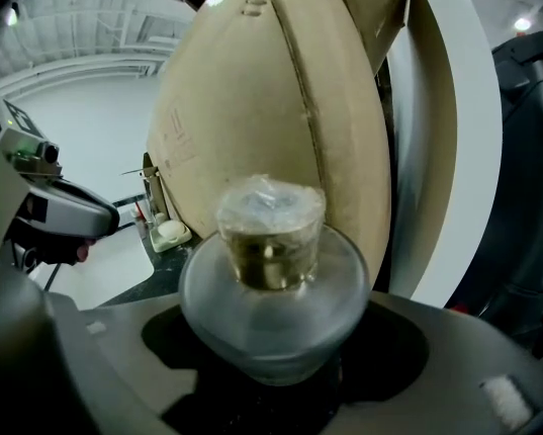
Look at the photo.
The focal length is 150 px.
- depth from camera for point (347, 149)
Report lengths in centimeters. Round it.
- approx. 7 cm
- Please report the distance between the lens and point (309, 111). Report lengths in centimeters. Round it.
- approx. 6 cm
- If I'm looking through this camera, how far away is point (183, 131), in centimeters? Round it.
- approx. 14 cm
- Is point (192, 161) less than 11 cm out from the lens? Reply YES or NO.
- NO
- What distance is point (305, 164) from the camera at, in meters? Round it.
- approx. 0.08 m
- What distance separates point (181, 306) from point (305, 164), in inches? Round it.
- approx. 4 in
